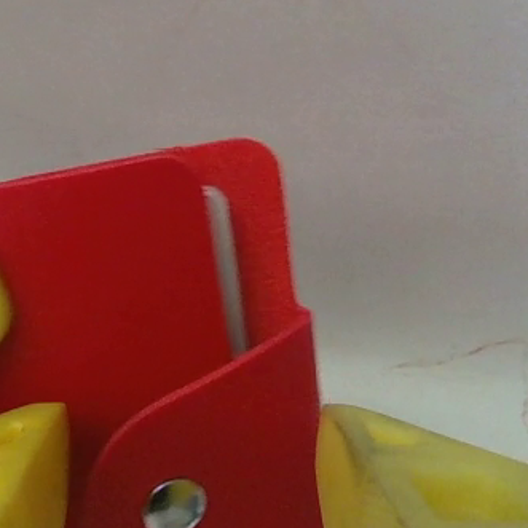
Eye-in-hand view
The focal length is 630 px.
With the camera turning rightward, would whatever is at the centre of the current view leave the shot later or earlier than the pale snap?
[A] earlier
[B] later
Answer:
[B] later
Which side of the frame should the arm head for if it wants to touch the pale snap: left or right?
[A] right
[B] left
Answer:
[B] left
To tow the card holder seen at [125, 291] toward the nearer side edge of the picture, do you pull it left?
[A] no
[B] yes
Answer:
[B] yes
